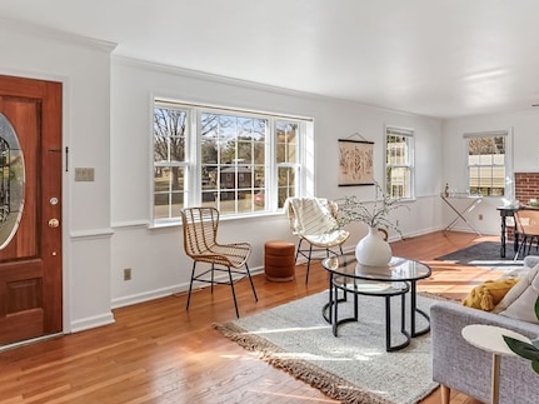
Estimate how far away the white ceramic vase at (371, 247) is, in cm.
315.4
